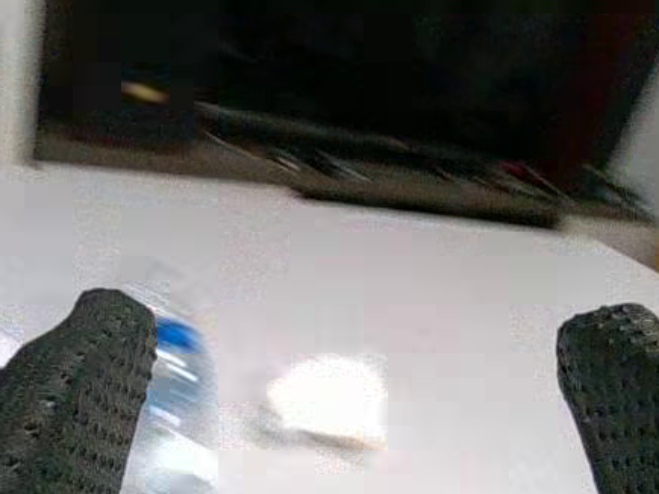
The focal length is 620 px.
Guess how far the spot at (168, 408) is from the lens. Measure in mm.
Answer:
295
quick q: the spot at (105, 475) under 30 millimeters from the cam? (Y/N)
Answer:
N
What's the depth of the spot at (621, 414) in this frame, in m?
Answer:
0.083
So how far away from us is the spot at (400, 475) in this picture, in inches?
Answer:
12.3
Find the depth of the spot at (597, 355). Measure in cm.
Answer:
9.1
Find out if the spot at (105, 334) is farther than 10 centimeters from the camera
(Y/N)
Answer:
N
